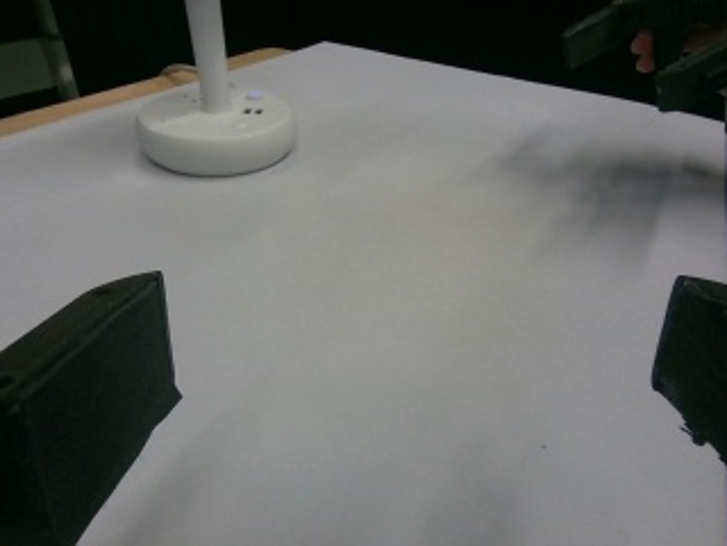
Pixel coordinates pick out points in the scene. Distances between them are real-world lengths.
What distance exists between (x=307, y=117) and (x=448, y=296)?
0.271 m

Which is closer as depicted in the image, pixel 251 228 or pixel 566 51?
pixel 251 228

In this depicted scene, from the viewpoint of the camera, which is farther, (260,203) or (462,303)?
(260,203)

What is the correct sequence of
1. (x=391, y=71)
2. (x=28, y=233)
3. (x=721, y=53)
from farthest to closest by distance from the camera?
(x=391, y=71)
(x=28, y=233)
(x=721, y=53)

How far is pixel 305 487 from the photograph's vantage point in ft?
0.551

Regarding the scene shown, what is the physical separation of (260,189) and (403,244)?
11.3 centimetres

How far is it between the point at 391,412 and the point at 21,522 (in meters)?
0.146

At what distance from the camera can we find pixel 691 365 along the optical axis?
0.082m

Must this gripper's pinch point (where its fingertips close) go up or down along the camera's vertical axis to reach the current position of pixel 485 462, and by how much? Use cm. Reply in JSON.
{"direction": "down", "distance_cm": 6.2}

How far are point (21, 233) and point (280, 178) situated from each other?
0.527 feet

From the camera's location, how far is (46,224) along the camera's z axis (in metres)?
0.293

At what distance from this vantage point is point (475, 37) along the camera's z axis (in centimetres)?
70.4

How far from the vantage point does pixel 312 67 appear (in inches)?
23.27

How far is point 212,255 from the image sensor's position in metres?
0.275

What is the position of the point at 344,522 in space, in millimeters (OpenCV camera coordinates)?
(-6, 81, 159)

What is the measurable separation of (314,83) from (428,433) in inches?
17.75

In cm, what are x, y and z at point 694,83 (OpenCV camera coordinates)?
(16.9, -9.7, 24.9)

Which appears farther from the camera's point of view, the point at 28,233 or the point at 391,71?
the point at 391,71

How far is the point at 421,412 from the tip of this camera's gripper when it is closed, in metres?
0.096

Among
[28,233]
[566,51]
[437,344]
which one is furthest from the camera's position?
[566,51]

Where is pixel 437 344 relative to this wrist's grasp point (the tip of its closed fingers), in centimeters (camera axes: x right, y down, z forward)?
(2.4, 2.5, 11.2)

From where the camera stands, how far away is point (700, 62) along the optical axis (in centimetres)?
24.6

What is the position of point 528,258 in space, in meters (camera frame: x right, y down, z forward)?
(0.095, -0.009, 0.285)

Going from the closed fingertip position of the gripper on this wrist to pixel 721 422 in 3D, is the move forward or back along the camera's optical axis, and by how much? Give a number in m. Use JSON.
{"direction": "back", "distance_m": 0.038}

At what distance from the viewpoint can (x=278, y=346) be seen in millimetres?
221

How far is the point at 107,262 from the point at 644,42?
0.366 metres

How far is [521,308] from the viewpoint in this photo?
0.817 ft
